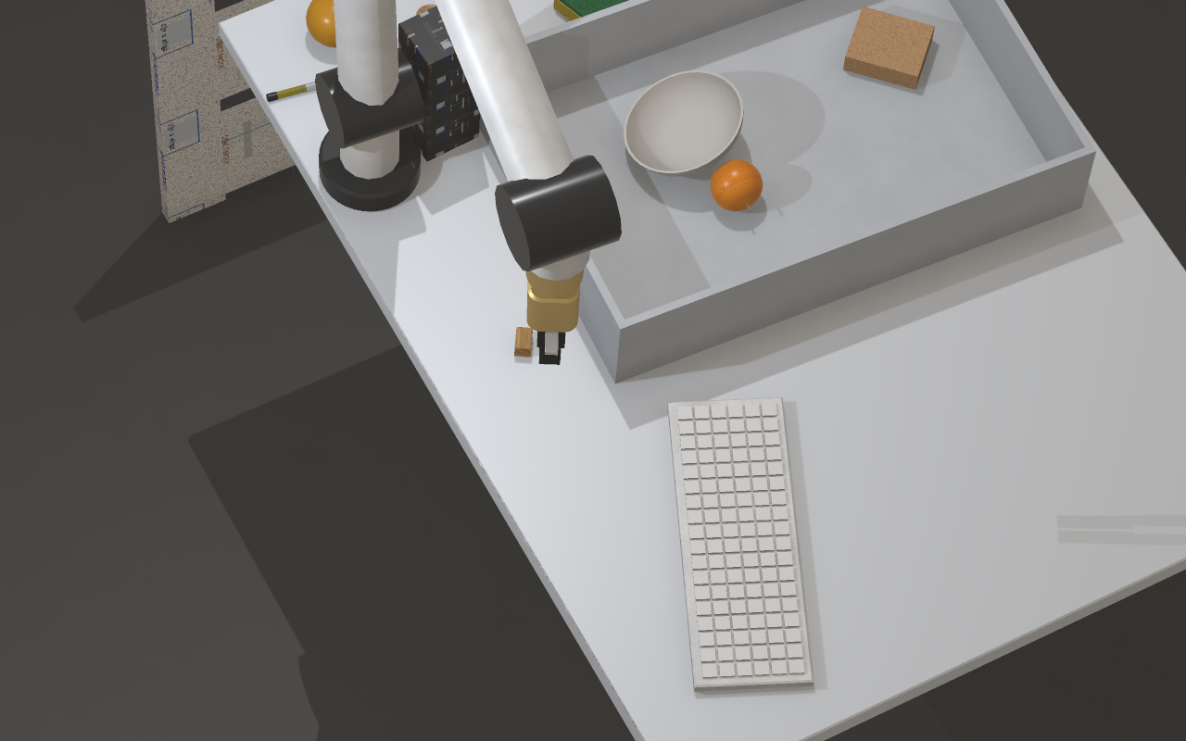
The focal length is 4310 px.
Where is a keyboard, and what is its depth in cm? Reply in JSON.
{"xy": [739, 545], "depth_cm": 476.2}
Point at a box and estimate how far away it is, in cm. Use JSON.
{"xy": [889, 47], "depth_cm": 508.9}
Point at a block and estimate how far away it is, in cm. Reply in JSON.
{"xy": [523, 342], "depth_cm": 487.8}
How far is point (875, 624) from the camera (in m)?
4.735
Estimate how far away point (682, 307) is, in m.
4.794
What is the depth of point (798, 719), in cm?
467.3
